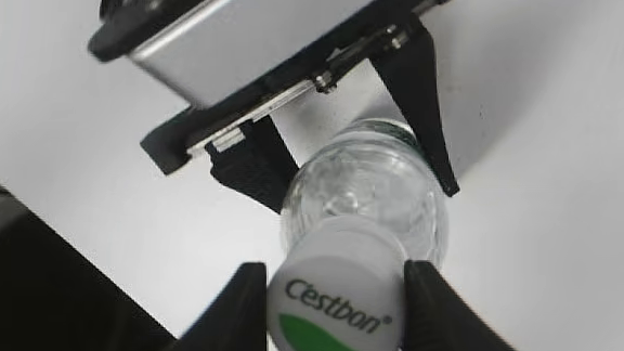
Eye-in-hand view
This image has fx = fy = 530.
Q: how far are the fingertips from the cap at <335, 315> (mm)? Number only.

17

